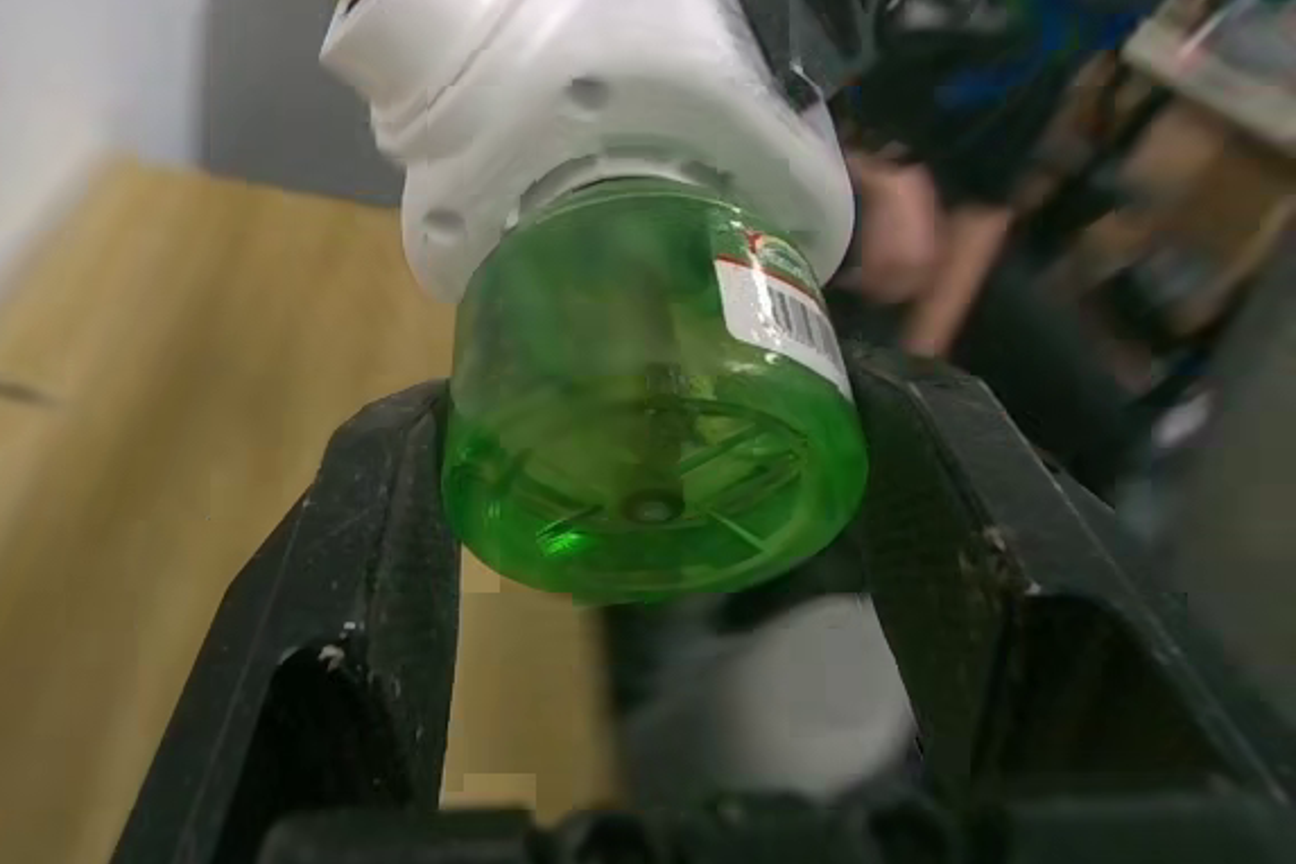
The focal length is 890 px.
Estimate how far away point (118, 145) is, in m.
0.534
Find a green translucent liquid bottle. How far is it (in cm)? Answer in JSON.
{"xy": [654, 439], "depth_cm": 8.2}
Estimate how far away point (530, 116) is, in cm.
10.0
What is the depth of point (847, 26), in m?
0.116
